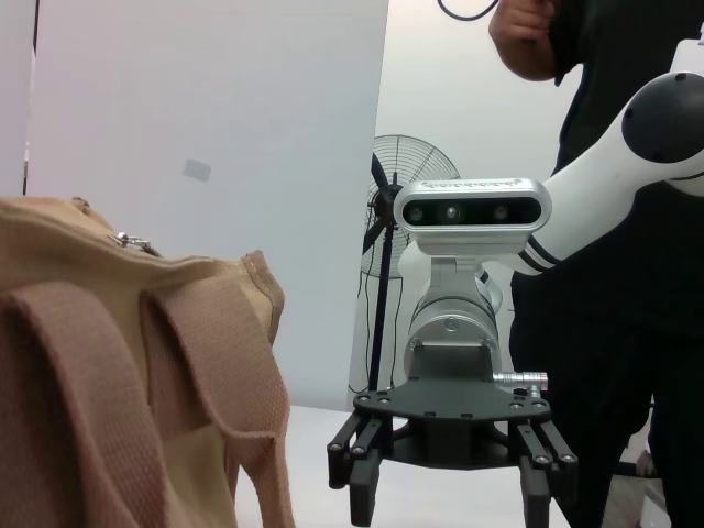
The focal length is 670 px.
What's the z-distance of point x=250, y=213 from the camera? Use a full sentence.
Point x=250, y=213 has a depth from the camera of 81.1 centimeters.
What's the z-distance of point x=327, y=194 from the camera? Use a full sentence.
Point x=327, y=194 has a depth from the camera of 81.0 centimeters.
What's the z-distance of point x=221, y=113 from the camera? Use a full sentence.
Point x=221, y=113 has a depth from the camera of 79.6 centimeters.
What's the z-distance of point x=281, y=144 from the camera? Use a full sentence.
Point x=281, y=144 has a depth from the camera of 80.0 centimeters.
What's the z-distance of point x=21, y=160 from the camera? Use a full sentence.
Point x=21, y=160 has a depth from the camera of 79.5 centimeters.
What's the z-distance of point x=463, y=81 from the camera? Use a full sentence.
Point x=463, y=81 has a depth from the camera of 238.7 centimeters.
